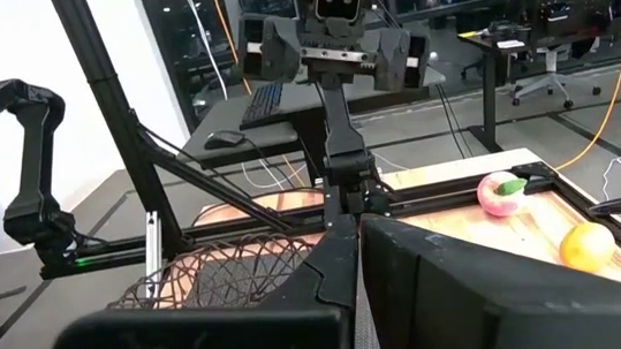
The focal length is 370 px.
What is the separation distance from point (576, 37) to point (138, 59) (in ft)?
11.239

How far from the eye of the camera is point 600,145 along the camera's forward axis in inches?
93.38

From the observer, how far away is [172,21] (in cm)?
354.7

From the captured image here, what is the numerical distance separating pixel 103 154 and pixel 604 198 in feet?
12.390

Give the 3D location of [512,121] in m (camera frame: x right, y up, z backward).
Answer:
(1.662, 0.436, -2.990)

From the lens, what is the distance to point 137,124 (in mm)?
642

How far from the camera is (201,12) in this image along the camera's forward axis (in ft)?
11.439

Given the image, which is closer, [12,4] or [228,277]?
[228,277]

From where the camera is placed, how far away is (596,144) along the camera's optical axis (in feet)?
7.876

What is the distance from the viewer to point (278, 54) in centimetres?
35.7

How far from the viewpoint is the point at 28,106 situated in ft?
2.478

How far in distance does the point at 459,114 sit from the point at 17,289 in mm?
3531

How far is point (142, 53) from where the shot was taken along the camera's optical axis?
350.3 cm

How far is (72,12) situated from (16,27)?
9.322ft

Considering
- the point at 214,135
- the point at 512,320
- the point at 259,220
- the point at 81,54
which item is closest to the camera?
the point at 512,320

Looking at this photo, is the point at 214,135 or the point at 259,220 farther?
the point at 214,135

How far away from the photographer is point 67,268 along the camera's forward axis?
2.510 feet

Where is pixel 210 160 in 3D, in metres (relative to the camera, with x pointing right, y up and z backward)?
(-0.279, 0.039, -1.053)

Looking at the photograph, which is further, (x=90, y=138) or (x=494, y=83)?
(x=90, y=138)

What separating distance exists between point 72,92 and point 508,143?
11.279 ft

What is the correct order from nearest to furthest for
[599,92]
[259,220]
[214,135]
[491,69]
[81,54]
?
[81,54]
[259,220]
[214,135]
[491,69]
[599,92]

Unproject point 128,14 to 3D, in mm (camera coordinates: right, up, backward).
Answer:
(-1647, 1452, -3372)

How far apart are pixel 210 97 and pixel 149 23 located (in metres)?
0.879
